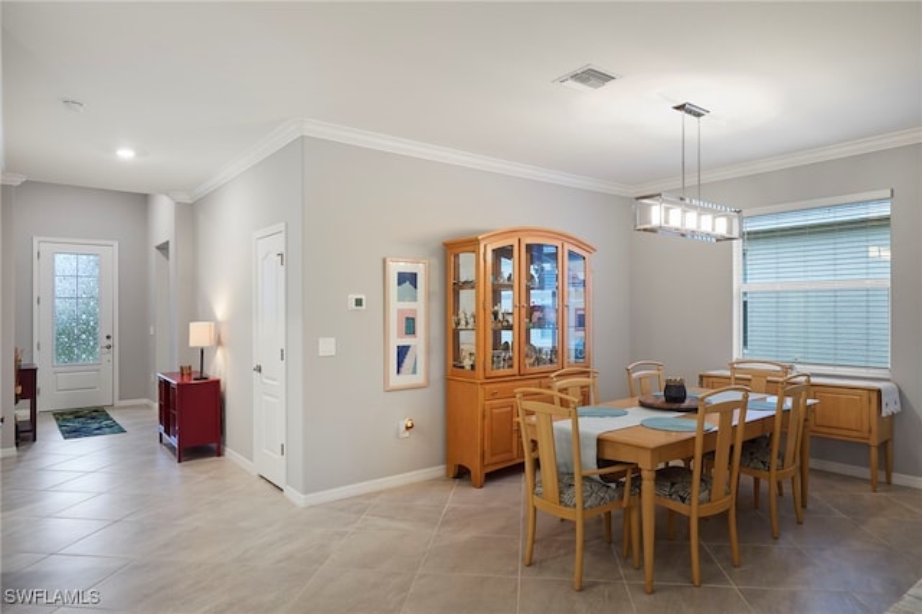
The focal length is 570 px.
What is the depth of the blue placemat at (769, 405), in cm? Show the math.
Edge pixels: (748, 405), (790, 407)
Real size ≈ 27.8 cm
Size in the image = √((790 − 748)² + (407 − 405)²) = 42 px
Distance from the camera = focal length × real size ÷ size in the image = 570 × 27.8 ÷ 42 = 377.3 cm
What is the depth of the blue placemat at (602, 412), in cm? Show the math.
Edge pixels: (577, 411), (627, 411)
Real size ≈ 31.3 cm
Size in the image = 627 − 577 = 50 px
Distance from the camera = focal length × real size ÷ size in the image = 570 × 31.3 ÷ 50 = 356.8 cm
